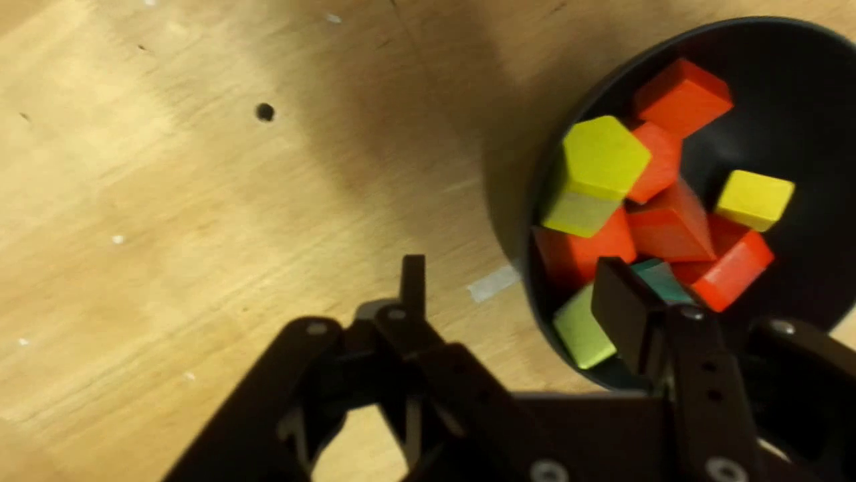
1. For the red cube @ (720,278) to be kept by the crop, which half of the frame should be trimmed off, left or right?
A. left
B. right
A.
2. To slide the yellow-green block @ (586,342) to the nearest side edge of the photo, which way should it move, left or right?
A. left
B. right
B.
3. If a gradient fades the image to black at its bottom edge, which of the red cube @ (720,278) or the large yellow block @ (592,179) would be dimmed more?
A. the large yellow block
B. the red cube
B.
4. When the yellow-green block @ (586,342) is dragged toward the photo's centre, which side of it leads, left or right?
A. left
B. right
A.
5. A crop window is centered on the smaller yellow block @ (756,193). To re-center it on the large yellow block @ (592,179), which way should it slide, left or right?
A. right
B. left
B.
6. If the smaller yellow block @ (756,193) were nudged slightly leftward in the image, would it get farther sideways from the large yellow block @ (592,179)?
A. no
B. yes
A.
